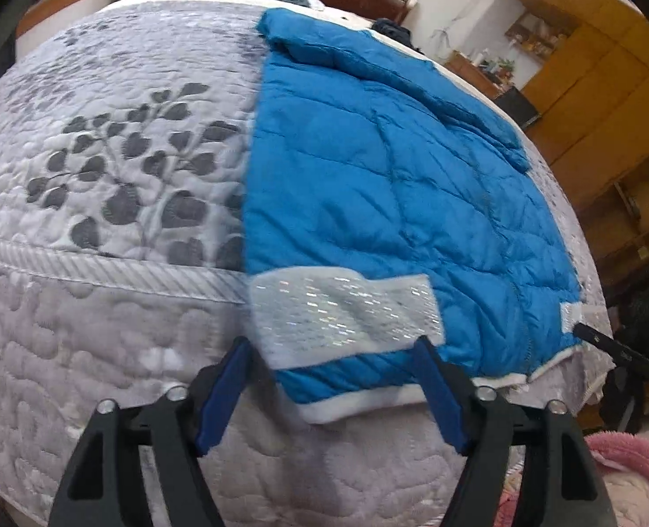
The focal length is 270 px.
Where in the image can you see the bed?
(90, 337)

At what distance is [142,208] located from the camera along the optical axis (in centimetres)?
12.2

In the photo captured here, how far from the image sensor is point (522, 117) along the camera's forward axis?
1.414 metres

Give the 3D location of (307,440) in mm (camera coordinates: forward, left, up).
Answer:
(111, 9, -85)

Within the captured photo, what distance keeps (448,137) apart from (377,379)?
0.832ft

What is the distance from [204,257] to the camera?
127 millimetres

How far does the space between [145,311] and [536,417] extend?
162 mm

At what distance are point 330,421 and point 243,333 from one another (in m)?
0.061

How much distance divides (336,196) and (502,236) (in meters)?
0.178

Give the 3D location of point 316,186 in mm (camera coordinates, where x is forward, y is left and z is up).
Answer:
(145, 4, 42)

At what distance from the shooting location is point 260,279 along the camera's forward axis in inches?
4.59

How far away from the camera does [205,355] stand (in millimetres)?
109

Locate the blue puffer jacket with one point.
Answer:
(389, 196)

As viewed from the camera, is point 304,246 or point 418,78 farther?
point 418,78

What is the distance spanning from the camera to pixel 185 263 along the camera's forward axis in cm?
12.1

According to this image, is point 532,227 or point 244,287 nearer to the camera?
point 244,287

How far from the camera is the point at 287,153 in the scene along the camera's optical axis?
0.149m

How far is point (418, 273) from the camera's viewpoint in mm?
147
